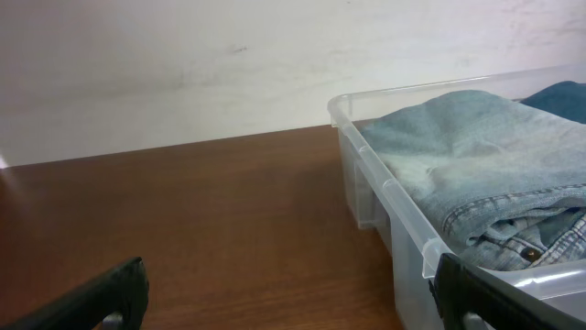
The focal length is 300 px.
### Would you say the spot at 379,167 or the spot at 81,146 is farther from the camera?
the spot at 81,146

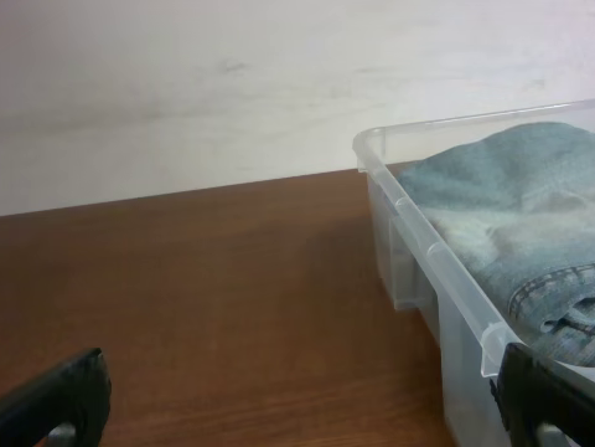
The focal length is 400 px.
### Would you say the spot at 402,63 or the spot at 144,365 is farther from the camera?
the spot at 402,63

